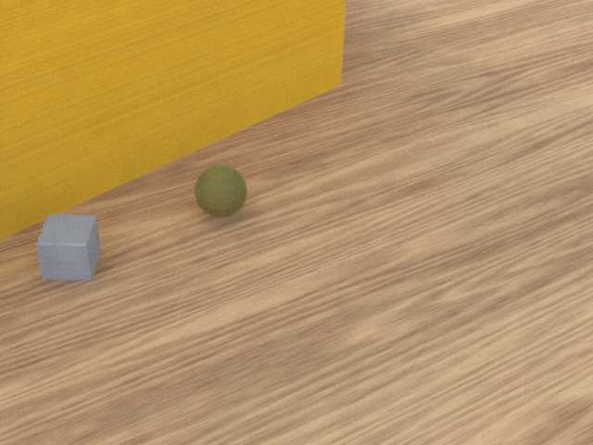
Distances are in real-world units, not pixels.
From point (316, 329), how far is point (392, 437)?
0.317 feet

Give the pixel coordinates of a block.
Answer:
(69, 247)

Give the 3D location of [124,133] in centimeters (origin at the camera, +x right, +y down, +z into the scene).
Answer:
(-13.3, -6.9, 67.2)

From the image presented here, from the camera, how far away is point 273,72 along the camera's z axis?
758 mm

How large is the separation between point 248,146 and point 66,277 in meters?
0.213

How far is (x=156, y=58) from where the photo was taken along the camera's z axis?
0.659 meters

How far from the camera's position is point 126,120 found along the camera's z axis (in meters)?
0.667

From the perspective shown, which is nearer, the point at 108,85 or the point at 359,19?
the point at 108,85

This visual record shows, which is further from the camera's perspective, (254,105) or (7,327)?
(254,105)

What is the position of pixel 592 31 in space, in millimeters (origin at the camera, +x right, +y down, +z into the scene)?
(322, -208, 940)

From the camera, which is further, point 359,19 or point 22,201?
point 359,19

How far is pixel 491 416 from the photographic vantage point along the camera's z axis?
1.684ft

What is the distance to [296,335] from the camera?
56.4 cm

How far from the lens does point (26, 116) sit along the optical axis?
0.602 metres

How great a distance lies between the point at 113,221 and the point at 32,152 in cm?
7.9

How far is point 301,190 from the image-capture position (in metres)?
0.693

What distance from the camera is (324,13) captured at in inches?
30.25

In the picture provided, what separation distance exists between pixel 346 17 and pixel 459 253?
0.412 metres
